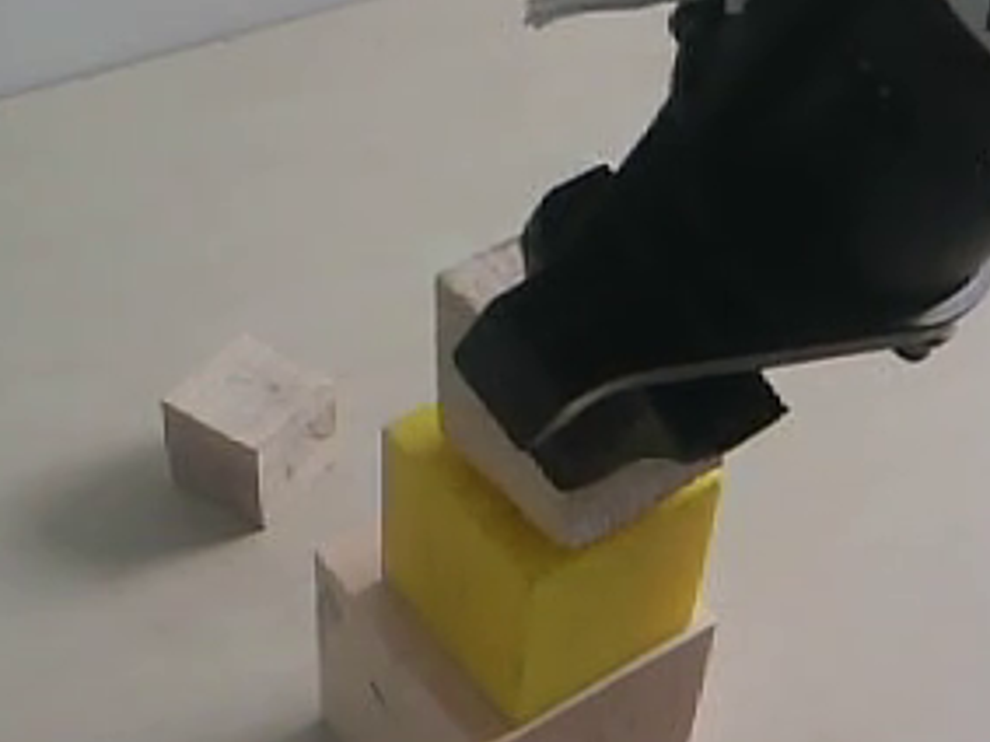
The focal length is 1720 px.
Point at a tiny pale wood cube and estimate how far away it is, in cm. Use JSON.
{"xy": [250, 425], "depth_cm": 54.9}
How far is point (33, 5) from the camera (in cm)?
68.4
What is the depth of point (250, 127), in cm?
71.0
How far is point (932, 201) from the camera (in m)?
0.309
